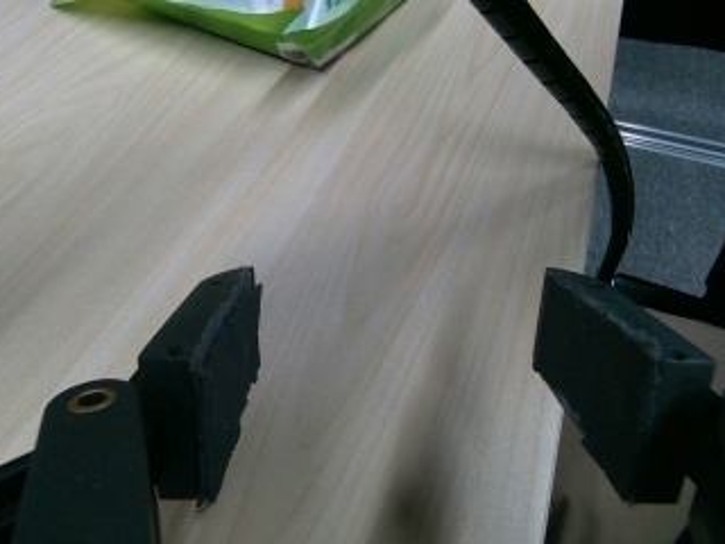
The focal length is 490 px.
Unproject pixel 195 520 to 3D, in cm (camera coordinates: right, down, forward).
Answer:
(-4.5, 6.7, 13.0)

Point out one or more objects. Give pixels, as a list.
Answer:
- green-and-white bag (250, 19)

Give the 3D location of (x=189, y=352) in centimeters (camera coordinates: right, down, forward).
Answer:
(-2.6, 1.2, 7.2)

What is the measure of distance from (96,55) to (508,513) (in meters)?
0.293

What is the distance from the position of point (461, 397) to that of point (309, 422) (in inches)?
1.83

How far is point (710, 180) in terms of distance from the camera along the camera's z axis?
1.028 metres

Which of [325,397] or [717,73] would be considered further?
[717,73]

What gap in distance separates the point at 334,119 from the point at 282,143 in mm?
29

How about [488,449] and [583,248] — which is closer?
[488,449]

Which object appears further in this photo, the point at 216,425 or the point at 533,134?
the point at 533,134

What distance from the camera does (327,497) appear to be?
0.439 feet

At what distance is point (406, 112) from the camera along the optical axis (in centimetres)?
23.4

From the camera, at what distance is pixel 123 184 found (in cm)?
20.7

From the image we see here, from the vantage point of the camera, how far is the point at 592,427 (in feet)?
0.277

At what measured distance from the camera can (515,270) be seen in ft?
0.583

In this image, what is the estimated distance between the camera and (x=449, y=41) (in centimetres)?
27.0

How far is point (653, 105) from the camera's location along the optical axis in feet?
3.853

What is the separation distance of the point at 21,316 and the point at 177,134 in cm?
10.3
